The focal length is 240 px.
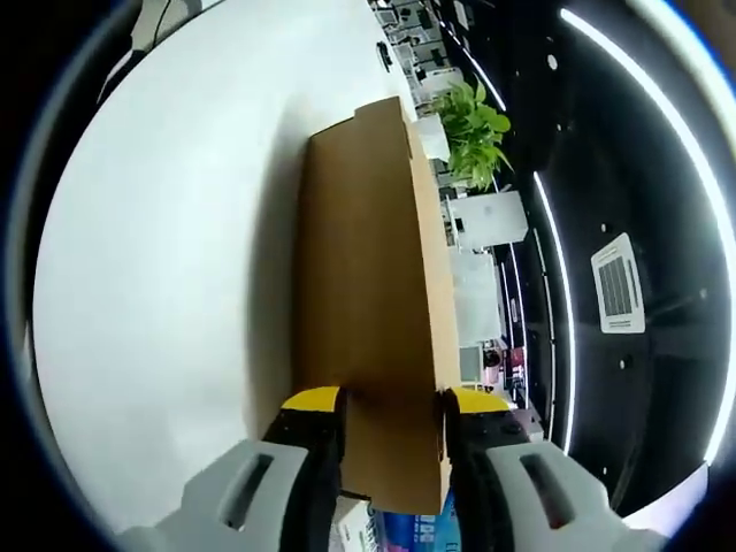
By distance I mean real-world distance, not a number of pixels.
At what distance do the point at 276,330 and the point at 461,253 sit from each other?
1.201 m

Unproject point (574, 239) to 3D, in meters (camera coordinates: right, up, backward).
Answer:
(2.872, 0.630, -2.821)

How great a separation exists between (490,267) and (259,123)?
126.8 centimetres

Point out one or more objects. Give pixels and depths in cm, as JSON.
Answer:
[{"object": "box", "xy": [357, 265], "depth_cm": 13.9}]

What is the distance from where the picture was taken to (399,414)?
10.7 cm

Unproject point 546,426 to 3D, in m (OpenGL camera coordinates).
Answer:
(3.705, -3.326, -3.891)

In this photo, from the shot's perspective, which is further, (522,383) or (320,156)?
(522,383)

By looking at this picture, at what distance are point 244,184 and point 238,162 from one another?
0.016 metres

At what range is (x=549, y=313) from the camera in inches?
176.20

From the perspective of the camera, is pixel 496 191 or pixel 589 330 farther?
pixel 496 191

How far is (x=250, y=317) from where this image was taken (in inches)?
4.86

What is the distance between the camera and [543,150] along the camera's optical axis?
3.040 metres

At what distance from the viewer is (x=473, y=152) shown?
2.091 ft

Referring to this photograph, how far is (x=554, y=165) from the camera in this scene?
2840 mm

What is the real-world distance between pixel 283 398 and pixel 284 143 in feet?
0.632

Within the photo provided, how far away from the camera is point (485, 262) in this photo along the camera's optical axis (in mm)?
1222

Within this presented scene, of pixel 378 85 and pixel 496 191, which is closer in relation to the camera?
pixel 378 85

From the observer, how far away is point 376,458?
10.5cm
